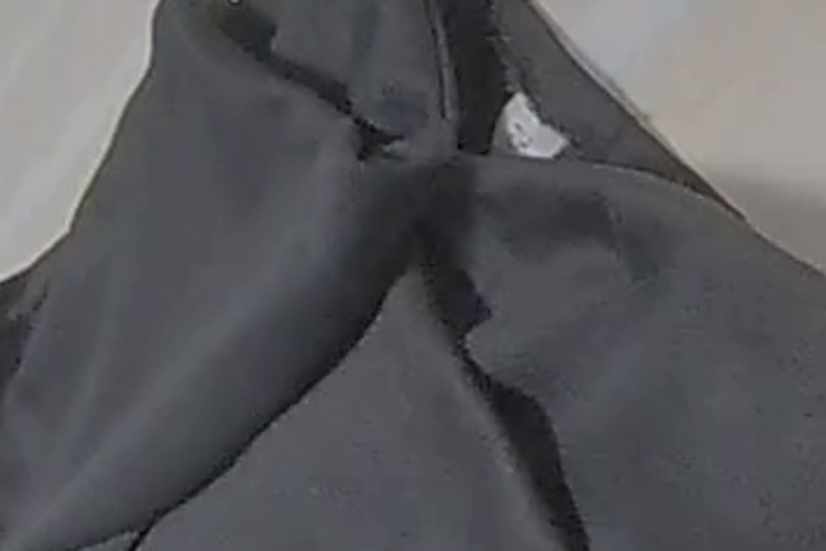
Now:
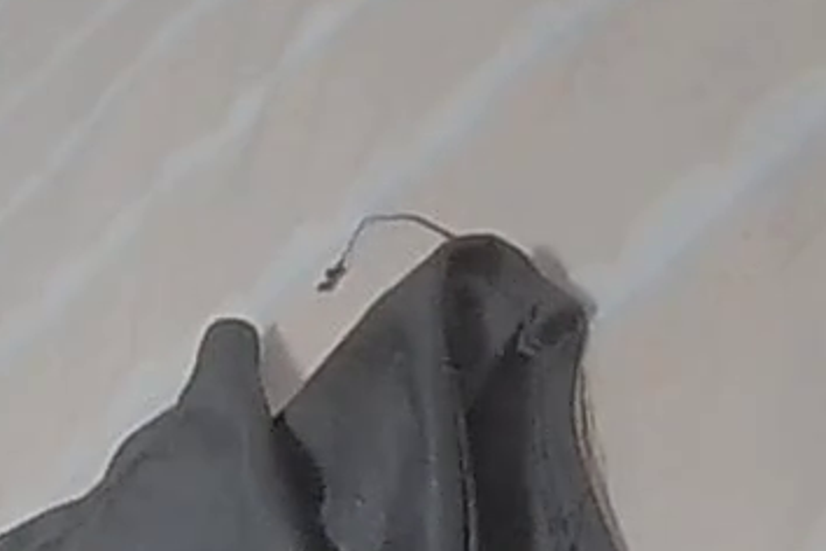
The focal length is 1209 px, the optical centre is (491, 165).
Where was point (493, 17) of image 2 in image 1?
out of view
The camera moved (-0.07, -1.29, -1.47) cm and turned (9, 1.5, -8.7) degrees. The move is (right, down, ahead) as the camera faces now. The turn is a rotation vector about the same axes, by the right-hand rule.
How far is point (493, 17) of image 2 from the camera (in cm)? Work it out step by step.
In image 1: out of view, so can't triangulate
Depth by eye ≈ 30.5 cm
